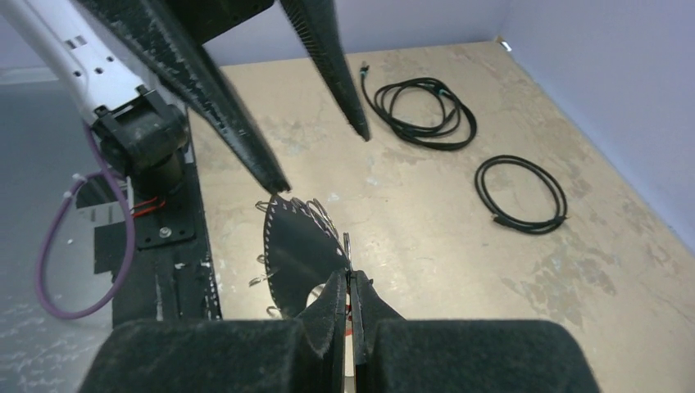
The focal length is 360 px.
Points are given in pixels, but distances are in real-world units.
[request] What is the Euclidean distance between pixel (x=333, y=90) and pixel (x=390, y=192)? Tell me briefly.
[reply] Approximately 43.9 cm.
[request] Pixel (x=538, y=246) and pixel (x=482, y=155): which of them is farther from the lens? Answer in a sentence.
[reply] The more distant is pixel (x=482, y=155).
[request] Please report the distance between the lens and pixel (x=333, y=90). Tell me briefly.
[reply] About 11.7 cm.
